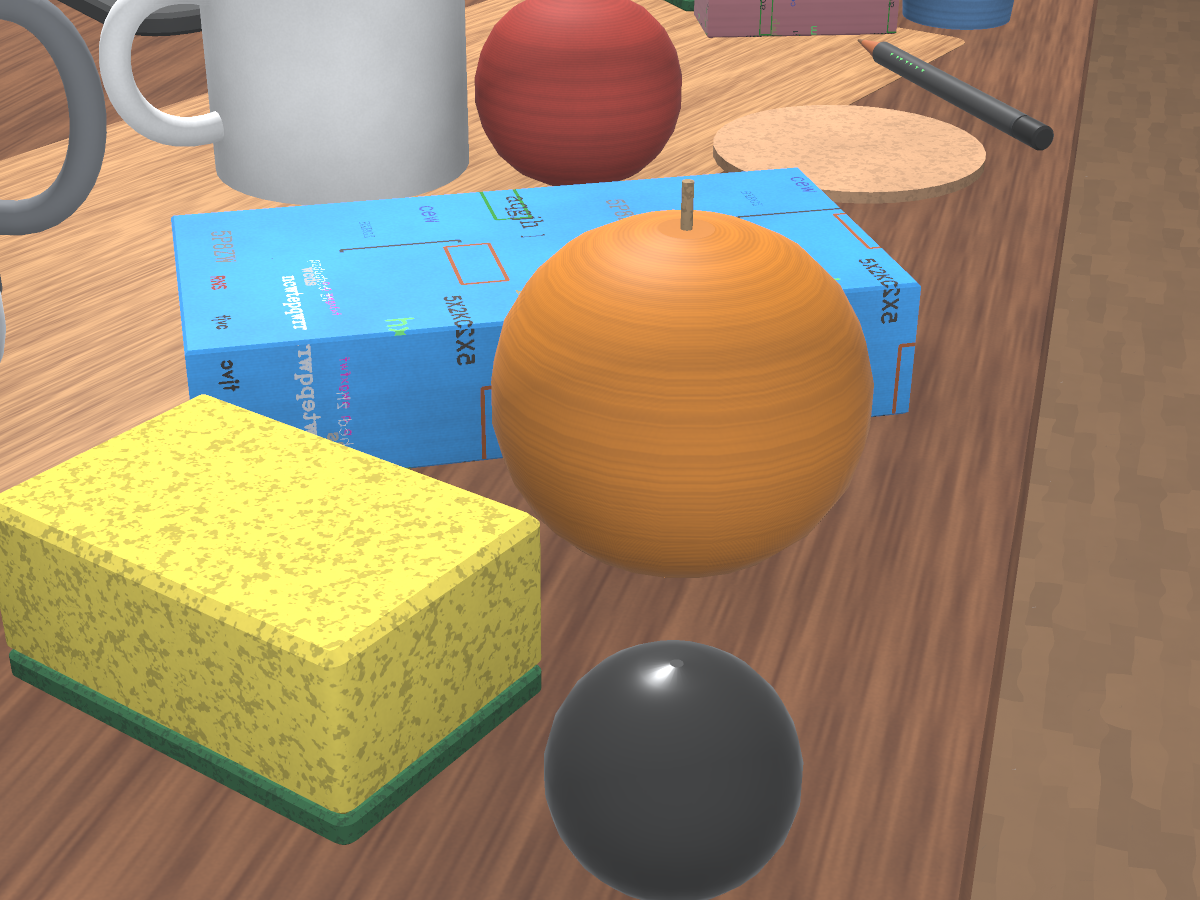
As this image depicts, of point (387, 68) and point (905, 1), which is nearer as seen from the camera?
point (387, 68)

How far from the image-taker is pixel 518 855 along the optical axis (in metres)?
0.304

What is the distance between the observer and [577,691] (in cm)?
28.7

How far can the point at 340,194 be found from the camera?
58.1 centimetres

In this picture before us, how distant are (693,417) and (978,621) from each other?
8.1 cm

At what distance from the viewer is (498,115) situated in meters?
0.572

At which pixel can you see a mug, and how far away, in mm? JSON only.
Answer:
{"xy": [314, 95], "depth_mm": 564}

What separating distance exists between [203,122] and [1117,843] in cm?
87.6

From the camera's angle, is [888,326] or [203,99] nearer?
[888,326]

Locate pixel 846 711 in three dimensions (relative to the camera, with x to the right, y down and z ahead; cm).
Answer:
(4.8, 5.1, 34.1)

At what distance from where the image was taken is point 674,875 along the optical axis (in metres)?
0.275

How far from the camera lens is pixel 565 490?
13.89 inches

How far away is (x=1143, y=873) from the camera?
1.182 m

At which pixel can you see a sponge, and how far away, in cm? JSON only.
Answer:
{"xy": [273, 609], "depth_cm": 29.9}

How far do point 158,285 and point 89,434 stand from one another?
95 mm

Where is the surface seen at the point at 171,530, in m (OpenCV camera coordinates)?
(-0.078, 0.015, 0.321)

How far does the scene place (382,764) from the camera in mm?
306

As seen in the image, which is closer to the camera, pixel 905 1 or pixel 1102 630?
pixel 905 1

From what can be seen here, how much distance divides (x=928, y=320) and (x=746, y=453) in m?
0.180
